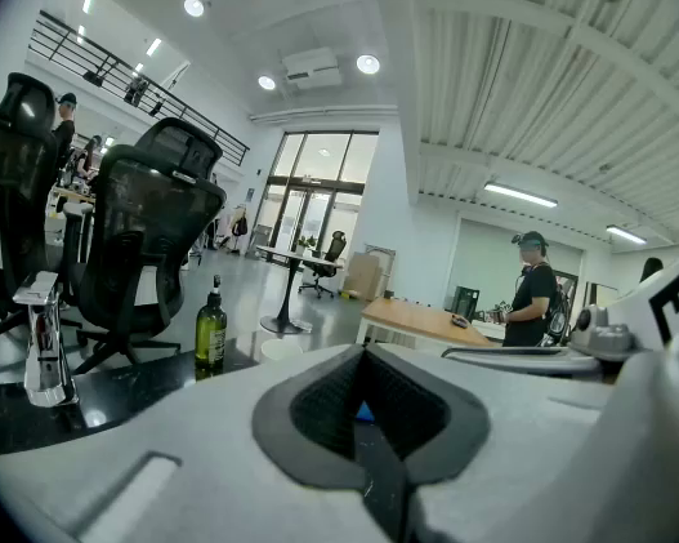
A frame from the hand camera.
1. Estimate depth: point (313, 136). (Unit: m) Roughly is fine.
5.20 m
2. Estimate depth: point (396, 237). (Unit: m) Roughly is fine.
4.21 m
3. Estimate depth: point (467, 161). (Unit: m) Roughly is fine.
2.03 m
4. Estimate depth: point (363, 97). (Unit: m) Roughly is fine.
3.78 m
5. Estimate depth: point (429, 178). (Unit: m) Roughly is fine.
3.22 m
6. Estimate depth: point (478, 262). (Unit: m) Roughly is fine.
3.74 m
